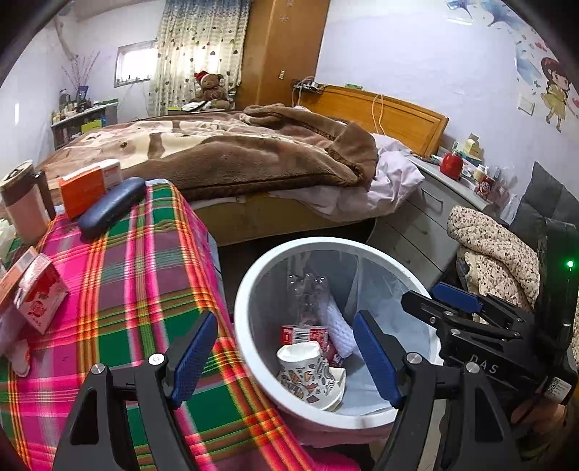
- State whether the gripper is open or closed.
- It is open.
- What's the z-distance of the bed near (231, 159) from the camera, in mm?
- 581mm from the camera.
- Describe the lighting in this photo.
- The room is brightly and fairly evenly lit.
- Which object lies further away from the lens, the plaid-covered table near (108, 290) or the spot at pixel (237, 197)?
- The spot at pixel (237, 197) is the farther one.
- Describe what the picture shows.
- A bedroom with a brown blanket on a bed, a table covered in plaid cloth, and a white bin holding discarded items, with black and blue gripper fingers in the foreground.
